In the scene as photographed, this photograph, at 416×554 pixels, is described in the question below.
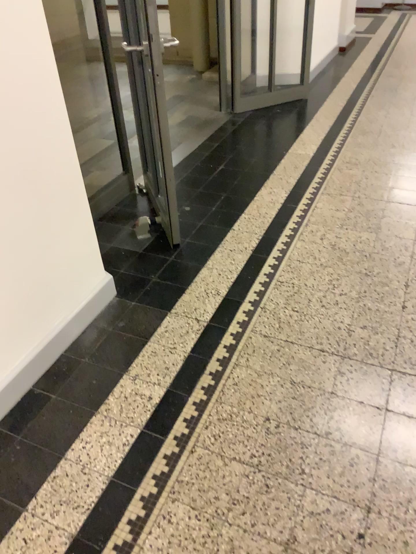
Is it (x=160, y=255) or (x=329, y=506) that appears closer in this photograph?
(x=329, y=506)

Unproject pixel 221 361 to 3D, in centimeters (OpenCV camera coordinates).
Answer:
(6, 39, 196)

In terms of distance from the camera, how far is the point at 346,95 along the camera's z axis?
15.6ft

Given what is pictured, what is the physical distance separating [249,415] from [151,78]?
1555mm

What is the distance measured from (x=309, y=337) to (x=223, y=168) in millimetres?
1863

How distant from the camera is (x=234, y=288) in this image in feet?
7.70

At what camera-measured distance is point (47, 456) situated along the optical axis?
1.64 meters

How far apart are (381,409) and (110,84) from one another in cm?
236

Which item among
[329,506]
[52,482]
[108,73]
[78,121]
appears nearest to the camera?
[329,506]

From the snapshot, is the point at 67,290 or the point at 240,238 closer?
the point at 67,290

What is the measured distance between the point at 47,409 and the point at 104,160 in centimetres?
244

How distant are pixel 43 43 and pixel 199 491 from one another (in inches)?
63.3

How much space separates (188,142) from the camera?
13.0ft

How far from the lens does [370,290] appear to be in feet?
7.42

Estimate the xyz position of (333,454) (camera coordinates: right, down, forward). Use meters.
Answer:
(0.44, 0.63, 1.58)

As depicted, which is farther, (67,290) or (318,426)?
(67,290)

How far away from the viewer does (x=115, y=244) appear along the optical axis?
2713mm

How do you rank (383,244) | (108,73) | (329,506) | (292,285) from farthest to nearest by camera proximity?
1. (108,73)
2. (383,244)
3. (292,285)
4. (329,506)

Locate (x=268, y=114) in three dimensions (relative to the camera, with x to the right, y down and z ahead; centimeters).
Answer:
(60, -152, 445)

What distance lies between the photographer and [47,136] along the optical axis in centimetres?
169

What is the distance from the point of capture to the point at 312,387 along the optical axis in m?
1.82

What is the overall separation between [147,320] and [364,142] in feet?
8.37

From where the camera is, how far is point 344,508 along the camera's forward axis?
4.72ft
